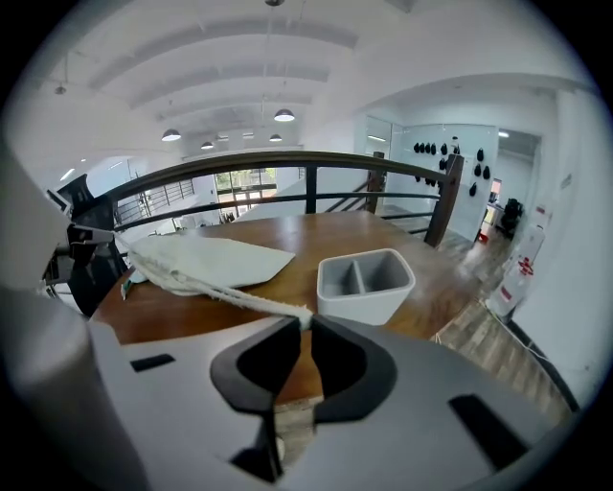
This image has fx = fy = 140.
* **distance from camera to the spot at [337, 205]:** 8.0 ft
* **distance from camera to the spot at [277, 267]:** 1.0 ft
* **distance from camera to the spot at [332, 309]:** 0.6 ft
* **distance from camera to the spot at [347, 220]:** 1.9 ft
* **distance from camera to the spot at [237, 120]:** 13.3 ft
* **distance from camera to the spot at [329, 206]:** 8.1 ft
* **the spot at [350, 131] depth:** 9.4 ft
